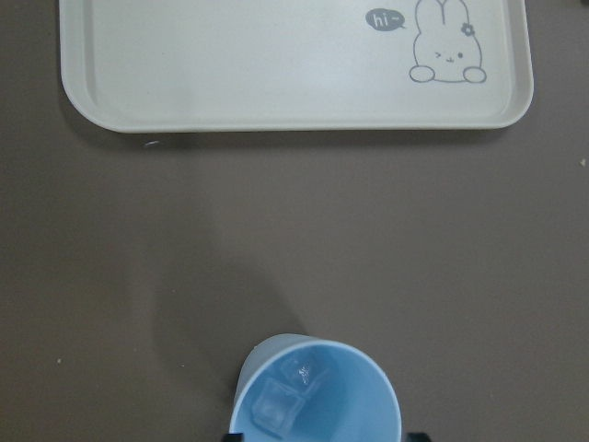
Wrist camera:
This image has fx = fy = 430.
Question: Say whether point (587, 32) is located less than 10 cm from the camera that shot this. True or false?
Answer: False

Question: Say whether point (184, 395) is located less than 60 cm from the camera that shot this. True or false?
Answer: True

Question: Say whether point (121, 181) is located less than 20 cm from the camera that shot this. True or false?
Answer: False

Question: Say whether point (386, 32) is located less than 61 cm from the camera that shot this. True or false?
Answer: True

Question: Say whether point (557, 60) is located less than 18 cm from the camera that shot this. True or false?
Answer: False

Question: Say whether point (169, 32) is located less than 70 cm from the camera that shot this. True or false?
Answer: True

